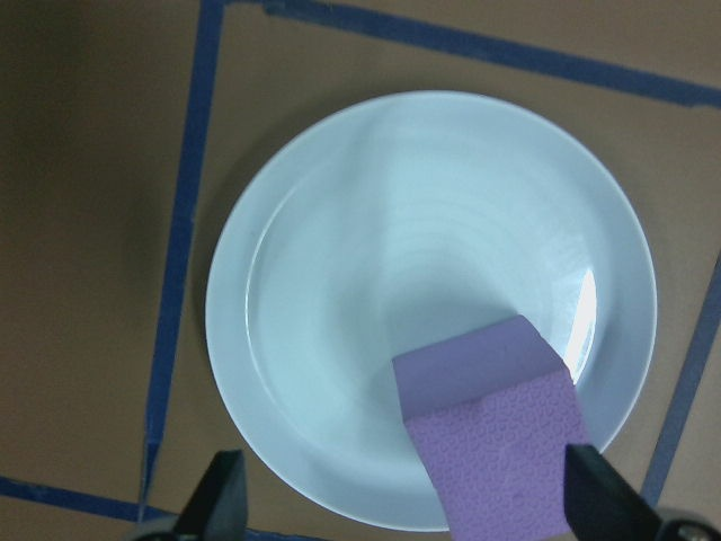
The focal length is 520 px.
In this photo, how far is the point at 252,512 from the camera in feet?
0.837

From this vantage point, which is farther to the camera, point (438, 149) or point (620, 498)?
point (438, 149)

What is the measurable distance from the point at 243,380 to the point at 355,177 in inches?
4.05

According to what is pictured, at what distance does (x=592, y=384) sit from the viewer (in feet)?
0.782

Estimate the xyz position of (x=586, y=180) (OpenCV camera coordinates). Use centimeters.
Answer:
(9.3, -3.7, 21.8)

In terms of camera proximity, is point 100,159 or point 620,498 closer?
point 620,498

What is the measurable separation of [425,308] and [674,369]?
4.74 inches

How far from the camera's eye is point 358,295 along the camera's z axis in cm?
23.4

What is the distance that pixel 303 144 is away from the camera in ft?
0.700

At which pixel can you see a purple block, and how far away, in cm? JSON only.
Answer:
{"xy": [497, 438], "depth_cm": 18.4}

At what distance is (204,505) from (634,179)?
0.686 feet

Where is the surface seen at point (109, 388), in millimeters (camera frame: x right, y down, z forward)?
(-121, 56, 246)

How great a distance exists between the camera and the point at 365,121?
0.213m

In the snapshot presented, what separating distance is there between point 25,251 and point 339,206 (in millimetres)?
144

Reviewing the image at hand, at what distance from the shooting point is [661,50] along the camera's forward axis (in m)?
0.217

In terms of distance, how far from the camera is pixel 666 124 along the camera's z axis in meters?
0.221

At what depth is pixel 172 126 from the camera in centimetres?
22.4

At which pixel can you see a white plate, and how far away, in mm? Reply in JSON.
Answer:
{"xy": [327, 281], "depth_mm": 232}
